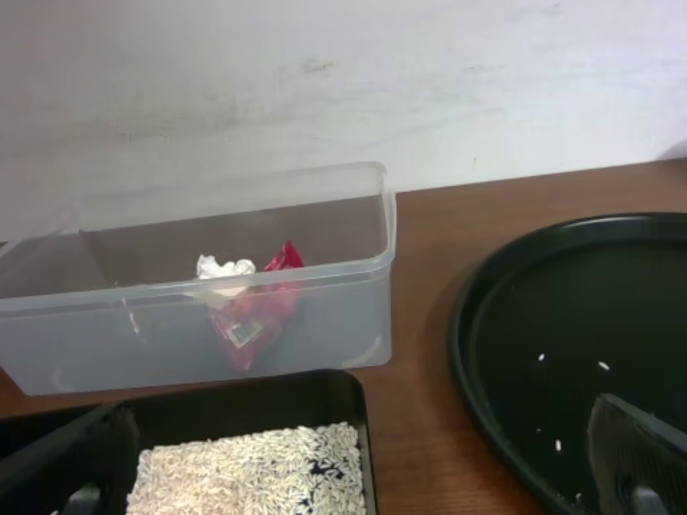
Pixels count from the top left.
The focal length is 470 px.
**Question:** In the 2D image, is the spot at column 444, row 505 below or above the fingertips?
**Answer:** Below

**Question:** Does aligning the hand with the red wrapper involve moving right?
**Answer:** No

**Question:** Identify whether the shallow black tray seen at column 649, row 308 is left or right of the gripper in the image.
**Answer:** Right

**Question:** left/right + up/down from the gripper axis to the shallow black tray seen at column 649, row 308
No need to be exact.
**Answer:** Right: 22 cm, then down: 12 cm

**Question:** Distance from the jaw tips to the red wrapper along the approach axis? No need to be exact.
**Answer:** 19 cm

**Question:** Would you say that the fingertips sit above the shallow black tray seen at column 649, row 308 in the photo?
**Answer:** No

